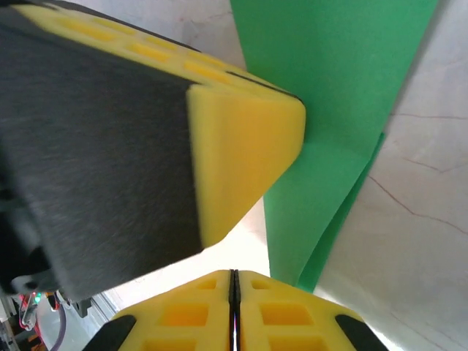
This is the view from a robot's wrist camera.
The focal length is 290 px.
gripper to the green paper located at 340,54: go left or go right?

With respect to the fingers, the green paper located at 340,54 is located on the right.

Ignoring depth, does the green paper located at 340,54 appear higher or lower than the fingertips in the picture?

In the picture, the green paper located at 340,54 appears higher than the fingertips.

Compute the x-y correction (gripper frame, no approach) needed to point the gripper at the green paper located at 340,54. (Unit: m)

To line the gripper up with the green paper located at 340,54 in its own frame, it should move 0.025 metres right and 0.068 metres up.

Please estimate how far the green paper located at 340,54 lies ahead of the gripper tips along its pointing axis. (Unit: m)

Ignoring sideways offset, the green paper located at 340,54 is ahead of the fingertips along the gripper's axis by 0.007 metres.

